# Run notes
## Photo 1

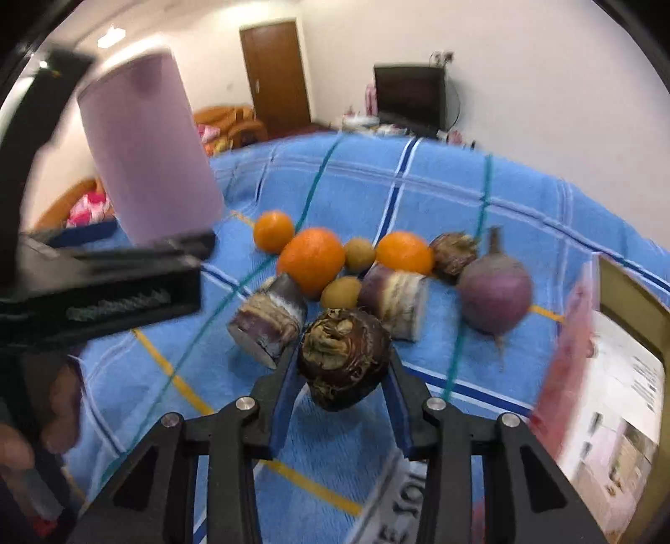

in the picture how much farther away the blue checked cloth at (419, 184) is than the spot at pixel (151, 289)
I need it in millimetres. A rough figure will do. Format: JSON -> {"estimate_mm": 133}
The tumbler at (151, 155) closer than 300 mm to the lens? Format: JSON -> {"estimate": true}
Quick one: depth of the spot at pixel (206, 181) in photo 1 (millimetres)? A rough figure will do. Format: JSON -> {"estimate_mm": 255}
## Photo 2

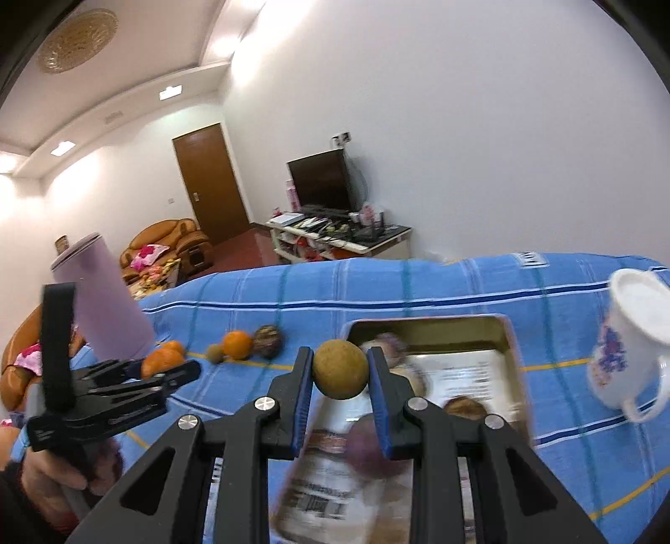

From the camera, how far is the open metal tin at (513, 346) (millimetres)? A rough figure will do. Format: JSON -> {"estimate_mm": 166}
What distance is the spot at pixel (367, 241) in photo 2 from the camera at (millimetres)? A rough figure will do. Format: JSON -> {"estimate_mm": 1433}
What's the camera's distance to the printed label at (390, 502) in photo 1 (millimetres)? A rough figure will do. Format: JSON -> {"estimate_mm": 89}
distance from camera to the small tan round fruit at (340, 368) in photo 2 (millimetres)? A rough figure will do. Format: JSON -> {"estimate_mm": 104}
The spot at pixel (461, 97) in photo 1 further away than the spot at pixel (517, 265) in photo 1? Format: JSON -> {"estimate": true}
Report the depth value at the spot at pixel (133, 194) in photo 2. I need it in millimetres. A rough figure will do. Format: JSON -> {"estimate_mm": 2932}
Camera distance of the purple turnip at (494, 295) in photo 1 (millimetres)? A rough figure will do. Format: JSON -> {"estimate_mm": 125}
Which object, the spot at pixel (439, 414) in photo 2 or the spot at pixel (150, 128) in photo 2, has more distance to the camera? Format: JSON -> {"estimate": "spot at pixel (150, 128) in photo 2"}
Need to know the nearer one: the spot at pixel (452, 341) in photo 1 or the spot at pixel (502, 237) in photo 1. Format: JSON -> {"estimate": "spot at pixel (452, 341) in photo 1"}
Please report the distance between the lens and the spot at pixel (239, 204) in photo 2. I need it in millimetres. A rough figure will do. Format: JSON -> {"estimate_mm": 4113}
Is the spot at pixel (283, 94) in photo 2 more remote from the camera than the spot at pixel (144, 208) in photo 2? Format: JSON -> {"estimate": false}
